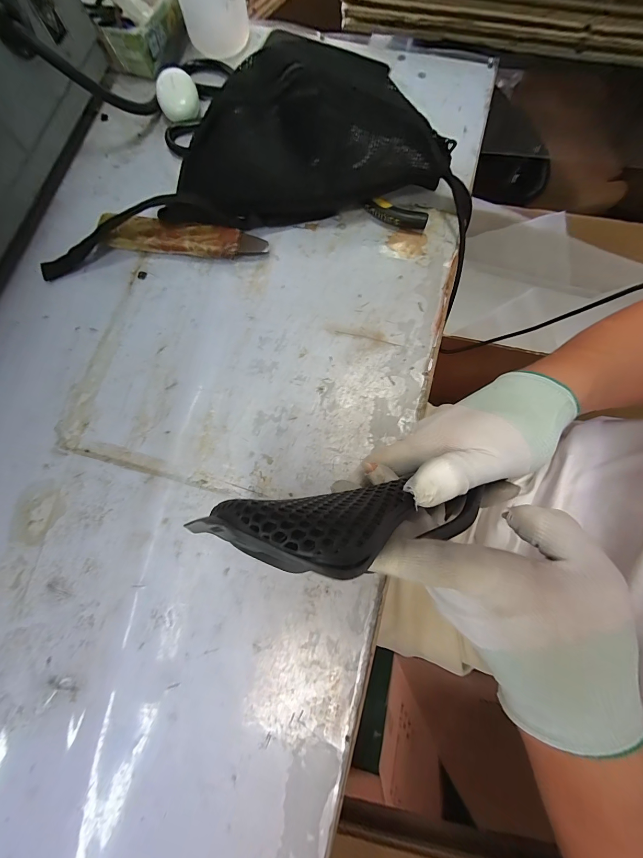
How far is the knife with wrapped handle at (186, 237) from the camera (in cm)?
34.7
